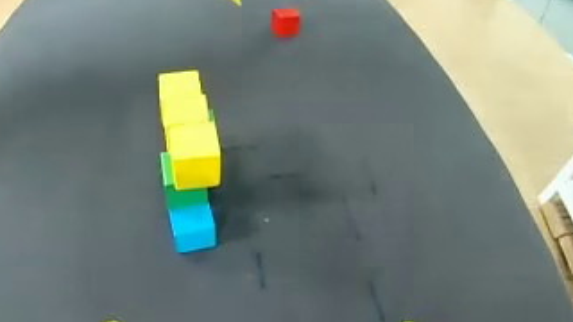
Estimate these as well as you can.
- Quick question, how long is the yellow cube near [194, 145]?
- ~4.0 centimetres
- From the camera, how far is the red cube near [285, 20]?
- ~46.6 centimetres
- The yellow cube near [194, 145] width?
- ~2.8 centimetres
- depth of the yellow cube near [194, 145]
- ~22.9 centimetres
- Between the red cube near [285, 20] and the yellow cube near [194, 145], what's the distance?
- ~32.0 centimetres
